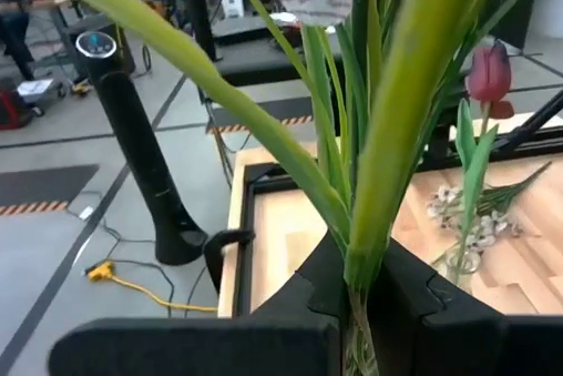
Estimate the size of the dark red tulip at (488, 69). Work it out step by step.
Physical size ≈ 4.2 cm
Opposite edges: (488, 48), (488, 101)
Size in pixels = 101 - 48 = 53 px
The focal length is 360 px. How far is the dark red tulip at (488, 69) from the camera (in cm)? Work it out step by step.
Distance from the camera = focal length · physical size / size in pixels = 360 · 4.2 / 53 = 28.5 cm
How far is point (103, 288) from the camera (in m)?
1.584
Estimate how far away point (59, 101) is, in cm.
352.2
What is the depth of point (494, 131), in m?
0.278
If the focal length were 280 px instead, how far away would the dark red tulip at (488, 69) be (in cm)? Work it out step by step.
Distance from the camera = focal length · physical size / size in pixels = 280 · 4.2 / 53 = 22.2 cm
